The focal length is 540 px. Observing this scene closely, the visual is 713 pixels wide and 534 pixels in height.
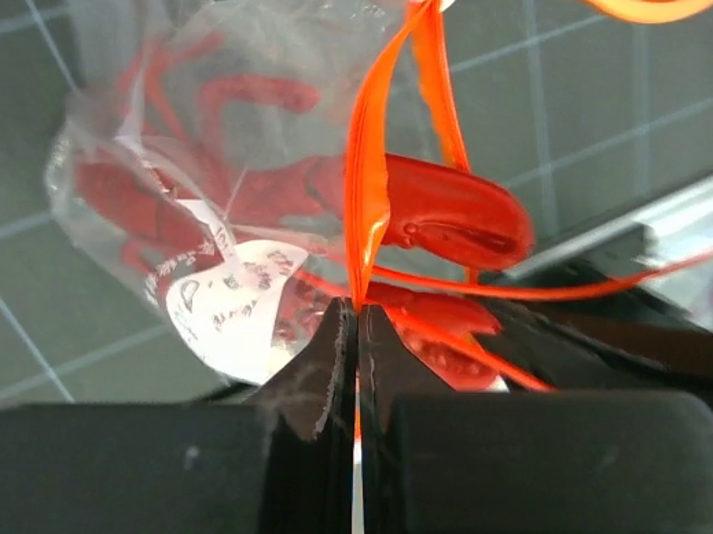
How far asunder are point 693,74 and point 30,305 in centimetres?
57.3

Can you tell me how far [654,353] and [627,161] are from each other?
38.1cm

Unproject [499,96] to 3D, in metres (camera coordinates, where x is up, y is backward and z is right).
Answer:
(0.135, -0.418, 0.113)

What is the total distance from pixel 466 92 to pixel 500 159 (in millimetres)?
67

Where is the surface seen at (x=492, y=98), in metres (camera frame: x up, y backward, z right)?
(0.133, -0.417, 0.107)

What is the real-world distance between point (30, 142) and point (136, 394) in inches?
7.92

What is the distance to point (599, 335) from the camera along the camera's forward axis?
181mm

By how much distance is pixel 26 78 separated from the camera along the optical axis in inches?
12.39

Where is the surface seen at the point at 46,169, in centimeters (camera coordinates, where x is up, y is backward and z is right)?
(6.1, -33.8, -19.5)

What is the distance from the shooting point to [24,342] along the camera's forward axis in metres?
0.378

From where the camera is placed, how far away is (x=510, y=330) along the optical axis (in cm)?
20.4

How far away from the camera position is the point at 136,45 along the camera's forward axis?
0.326 m

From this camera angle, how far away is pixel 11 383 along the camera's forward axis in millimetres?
387

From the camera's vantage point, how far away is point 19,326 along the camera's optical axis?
1.224 ft

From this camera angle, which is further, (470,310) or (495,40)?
(495,40)

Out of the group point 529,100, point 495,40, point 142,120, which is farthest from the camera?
point 529,100

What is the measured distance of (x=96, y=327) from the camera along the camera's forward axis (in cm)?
39.1

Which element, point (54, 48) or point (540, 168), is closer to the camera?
point (54, 48)

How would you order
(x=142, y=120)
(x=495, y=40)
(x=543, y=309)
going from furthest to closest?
(x=495, y=40) > (x=142, y=120) > (x=543, y=309)

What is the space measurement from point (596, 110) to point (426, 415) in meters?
0.486

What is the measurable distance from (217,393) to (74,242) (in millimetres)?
165

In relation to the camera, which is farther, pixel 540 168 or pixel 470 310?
pixel 540 168

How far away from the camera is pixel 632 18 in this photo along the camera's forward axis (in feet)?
0.774
